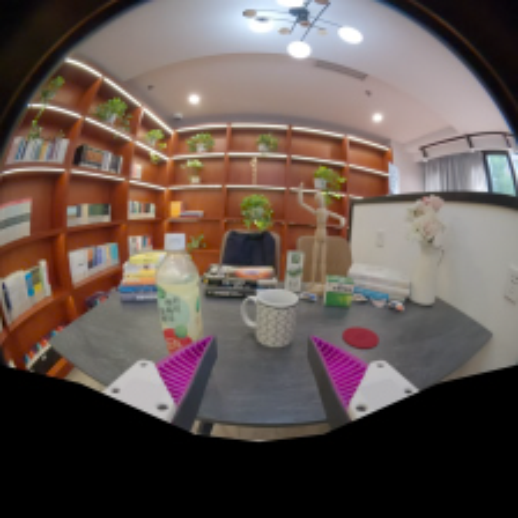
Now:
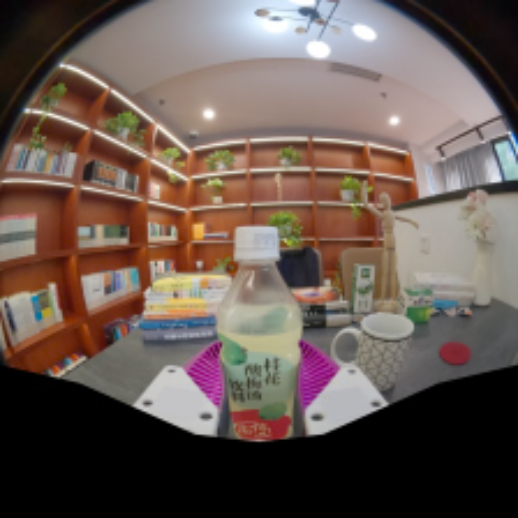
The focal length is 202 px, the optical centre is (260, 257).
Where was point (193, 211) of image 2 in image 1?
[171, 190]
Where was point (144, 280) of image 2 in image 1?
[123, 255]
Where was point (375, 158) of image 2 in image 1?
[354, 151]
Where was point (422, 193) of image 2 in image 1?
[395, 189]
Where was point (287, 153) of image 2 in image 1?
[266, 140]
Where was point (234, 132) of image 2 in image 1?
[217, 117]
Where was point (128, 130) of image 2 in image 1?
[116, 115]
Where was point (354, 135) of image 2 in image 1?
[335, 127]
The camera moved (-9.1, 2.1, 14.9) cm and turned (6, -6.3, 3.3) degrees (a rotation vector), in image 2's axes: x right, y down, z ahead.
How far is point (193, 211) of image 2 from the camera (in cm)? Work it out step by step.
Match in image 1: (171, 190)
Lens distortion: too large to triangulate
Depth by eye ≈ 265.9 cm
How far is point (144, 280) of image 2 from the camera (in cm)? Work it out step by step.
Match in image 1: (123, 255)
Lens distortion: too large to triangulate
Depth by eye ≈ 172.5 cm
